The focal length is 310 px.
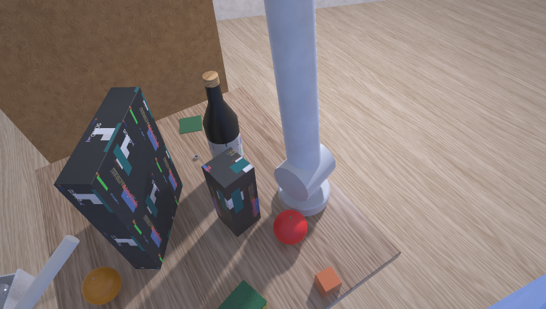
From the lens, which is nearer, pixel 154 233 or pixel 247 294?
pixel 247 294

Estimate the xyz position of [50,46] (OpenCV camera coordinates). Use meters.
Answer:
(-0.588, -0.285, 0.830)

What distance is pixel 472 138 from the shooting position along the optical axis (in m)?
2.039

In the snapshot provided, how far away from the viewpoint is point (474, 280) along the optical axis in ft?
4.785

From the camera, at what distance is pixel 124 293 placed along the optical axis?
630 mm

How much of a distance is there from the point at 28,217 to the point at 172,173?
5.183ft

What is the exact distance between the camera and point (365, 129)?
83.68 inches

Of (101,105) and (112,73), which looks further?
(112,73)

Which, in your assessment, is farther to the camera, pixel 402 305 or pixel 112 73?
pixel 402 305

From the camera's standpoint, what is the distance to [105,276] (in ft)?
1.950

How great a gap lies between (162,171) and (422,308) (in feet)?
4.334

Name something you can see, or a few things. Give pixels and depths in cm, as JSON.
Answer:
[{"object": "box", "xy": [125, 178], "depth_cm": 51.6}, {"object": "tile", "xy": [190, 124], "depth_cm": 94.3}, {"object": "cube", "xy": [328, 282], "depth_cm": 59.4}]

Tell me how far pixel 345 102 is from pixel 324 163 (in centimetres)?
175.0

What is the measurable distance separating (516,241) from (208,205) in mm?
1631

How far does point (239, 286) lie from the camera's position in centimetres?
59.6

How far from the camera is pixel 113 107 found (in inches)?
20.92

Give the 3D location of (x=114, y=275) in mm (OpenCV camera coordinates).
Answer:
(-307, 233, 606)

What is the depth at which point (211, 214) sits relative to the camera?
0.742 metres
